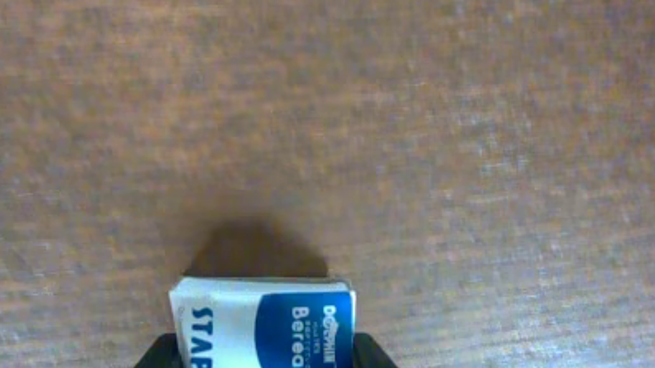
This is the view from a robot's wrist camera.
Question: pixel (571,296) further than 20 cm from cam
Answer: no

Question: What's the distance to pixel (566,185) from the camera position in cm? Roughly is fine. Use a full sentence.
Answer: The camera sees pixel (566,185) at a depth of 11 cm.

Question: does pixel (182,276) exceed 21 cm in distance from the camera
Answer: no

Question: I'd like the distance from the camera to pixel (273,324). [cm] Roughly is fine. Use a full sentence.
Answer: Pixel (273,324) has a depth from the camera of 8 cm.

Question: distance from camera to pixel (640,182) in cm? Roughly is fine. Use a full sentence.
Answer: In camera coordinates, pixel (640,182) has a depth of 11 cm.

